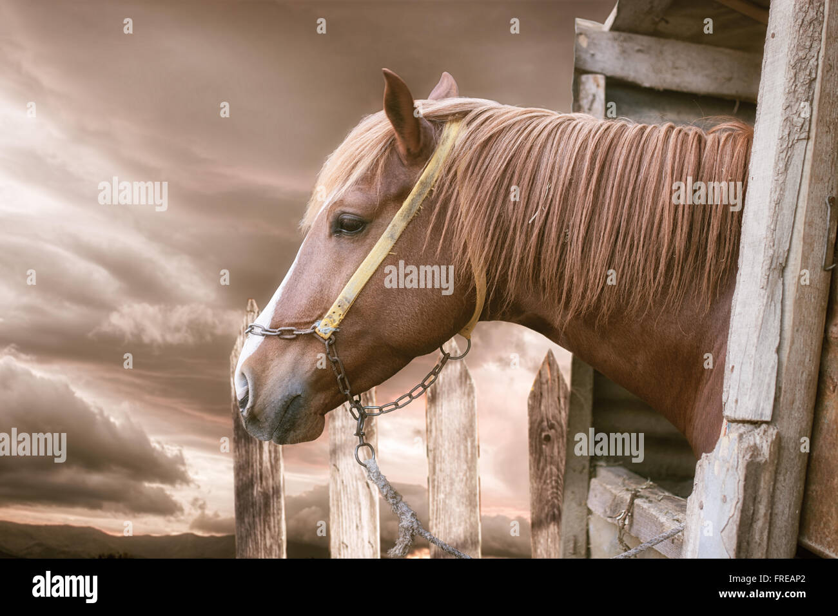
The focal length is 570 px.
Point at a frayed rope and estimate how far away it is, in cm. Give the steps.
Location: (404, 517)
Edge pixels: (363, 462), (457, 557)
Apparent span = √((457 − 363)² + (557 − 462)²) = 134 px
True span ≈ 19.2 cm
Depth = focal length × true span / apparent span = 570 × 19.2 / 134 = 81.7 cm
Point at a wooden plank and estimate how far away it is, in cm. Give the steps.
Location: (254, 475)
Edge pixels: (247, 301), (265, 556)
Apparent span = √((265 − 247)² + (556 − 301)²) = 256 px
True span ≈ 53.8 cm
Depth = focal length × true span / apparent span = 570 × 53.8 / 256 = 119.8 cm
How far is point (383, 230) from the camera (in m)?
0.772
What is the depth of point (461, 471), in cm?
118.8
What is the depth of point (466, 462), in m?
1.189
